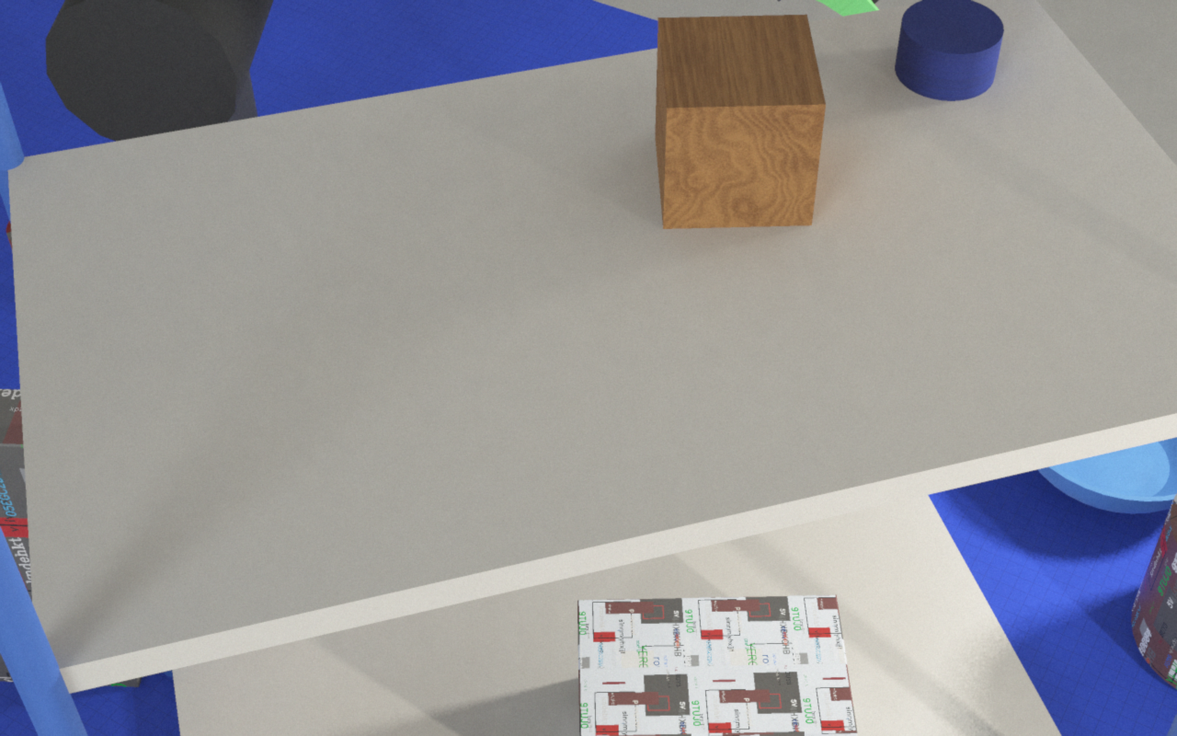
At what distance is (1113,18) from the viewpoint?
2437mm

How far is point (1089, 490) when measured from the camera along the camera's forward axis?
0.88 meters

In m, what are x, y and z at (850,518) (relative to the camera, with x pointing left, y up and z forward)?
(-0.143, -0.082, 0.899)

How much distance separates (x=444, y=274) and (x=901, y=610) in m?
0.39

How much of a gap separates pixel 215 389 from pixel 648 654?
0.30 metres

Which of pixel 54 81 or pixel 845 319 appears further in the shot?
pixel 54 81

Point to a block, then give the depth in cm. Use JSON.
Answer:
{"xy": [737, 120], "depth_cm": 55.0}

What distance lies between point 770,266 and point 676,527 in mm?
120

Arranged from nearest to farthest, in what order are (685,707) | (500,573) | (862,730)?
(500,573), (685,707), (862,730)

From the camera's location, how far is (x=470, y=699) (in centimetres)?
82.1

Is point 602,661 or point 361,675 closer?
point 602,661

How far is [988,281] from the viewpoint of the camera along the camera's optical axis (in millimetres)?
563

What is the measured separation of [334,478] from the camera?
503mm

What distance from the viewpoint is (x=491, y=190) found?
59.9cm

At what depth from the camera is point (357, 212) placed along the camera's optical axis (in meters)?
0.59

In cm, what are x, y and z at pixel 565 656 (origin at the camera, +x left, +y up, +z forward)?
(1.1, -14.6, 83.8)

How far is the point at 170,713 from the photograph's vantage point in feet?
2.73

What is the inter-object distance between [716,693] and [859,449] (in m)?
0.27
